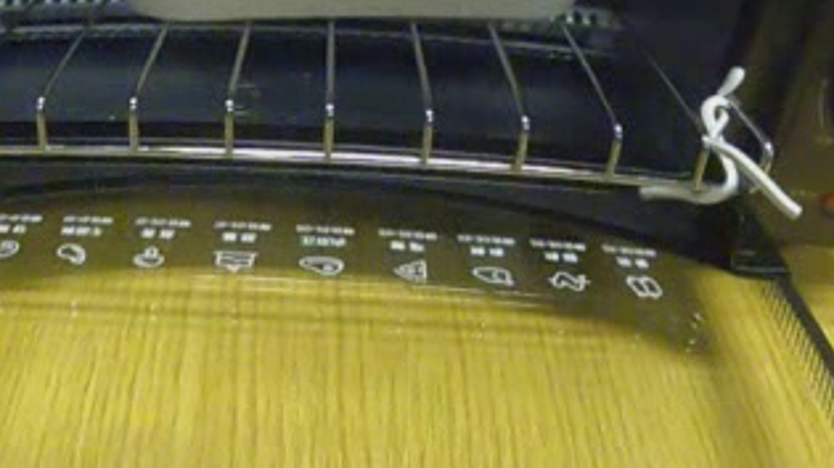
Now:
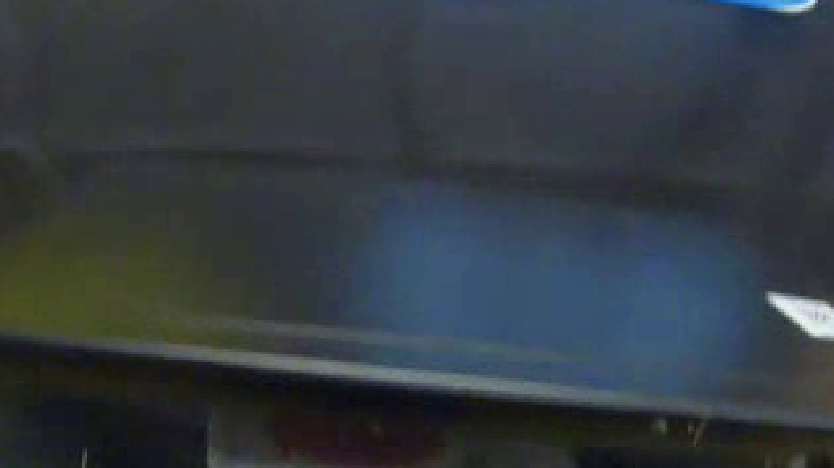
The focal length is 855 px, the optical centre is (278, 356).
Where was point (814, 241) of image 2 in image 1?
out of view
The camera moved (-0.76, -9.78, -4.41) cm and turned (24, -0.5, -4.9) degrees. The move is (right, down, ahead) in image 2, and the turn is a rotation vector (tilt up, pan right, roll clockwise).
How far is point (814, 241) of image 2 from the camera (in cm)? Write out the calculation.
Same point in image 1: out of view, so can't triangulate
Estimated depth: about 65.4 cm
